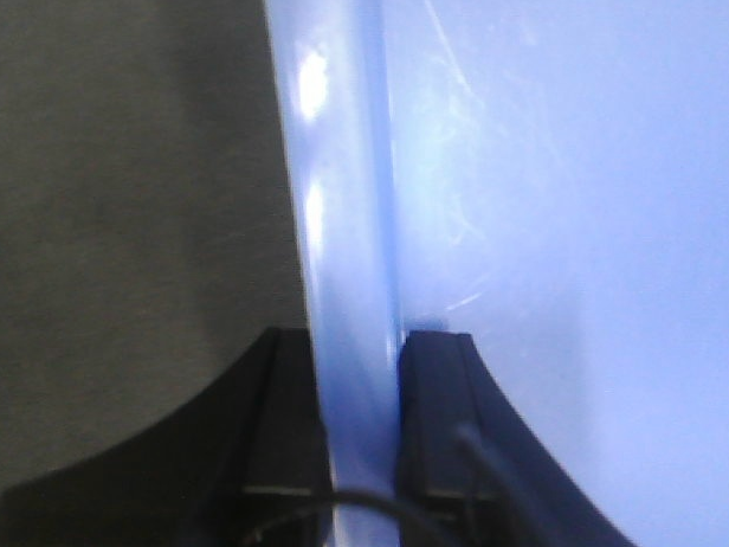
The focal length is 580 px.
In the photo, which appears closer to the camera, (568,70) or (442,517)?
(442,517)

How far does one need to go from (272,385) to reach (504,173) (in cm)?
6.2

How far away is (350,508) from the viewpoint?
0.093 metres

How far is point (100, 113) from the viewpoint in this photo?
294 millimetres

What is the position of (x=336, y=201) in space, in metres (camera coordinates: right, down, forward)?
(-0.005, -0.012, 0.098)

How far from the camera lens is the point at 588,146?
0.116 meters

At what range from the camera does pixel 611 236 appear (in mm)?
122

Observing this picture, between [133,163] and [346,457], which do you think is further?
[133,163]

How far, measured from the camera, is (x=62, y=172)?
11.58 inches

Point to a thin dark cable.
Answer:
[361, 499]

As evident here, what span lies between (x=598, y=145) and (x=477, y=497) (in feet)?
0.250

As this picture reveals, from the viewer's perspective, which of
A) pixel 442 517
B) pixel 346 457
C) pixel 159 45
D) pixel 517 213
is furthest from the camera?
pixel 159 45

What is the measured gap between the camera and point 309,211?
9.6cm

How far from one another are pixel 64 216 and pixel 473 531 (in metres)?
0.283

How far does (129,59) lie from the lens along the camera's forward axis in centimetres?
29.2

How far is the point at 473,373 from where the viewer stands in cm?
9.7

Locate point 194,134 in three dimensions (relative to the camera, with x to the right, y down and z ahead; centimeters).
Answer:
(-8.7, -7.2, 29.7)
